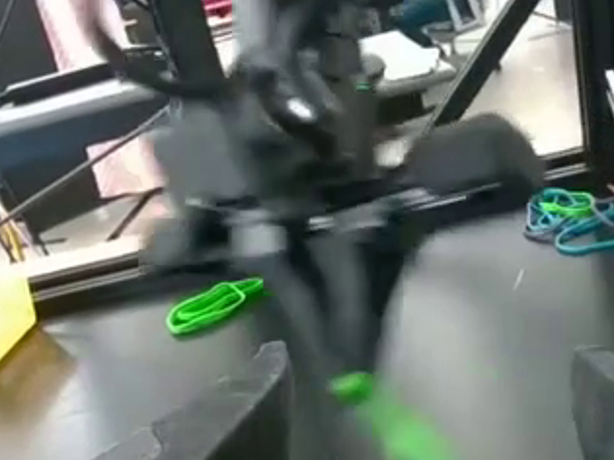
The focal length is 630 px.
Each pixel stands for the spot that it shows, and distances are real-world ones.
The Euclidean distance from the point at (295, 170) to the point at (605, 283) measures 30.0 cm.
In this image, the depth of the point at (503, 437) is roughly 33.2 cm.
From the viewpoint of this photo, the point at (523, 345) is 40.5 cm away.
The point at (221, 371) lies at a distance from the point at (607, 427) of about 40.9 cm.
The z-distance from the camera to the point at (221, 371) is 47.3 cm.
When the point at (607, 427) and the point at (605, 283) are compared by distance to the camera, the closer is the point at (607, 427).
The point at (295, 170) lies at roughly 25.4 cm from the camera.
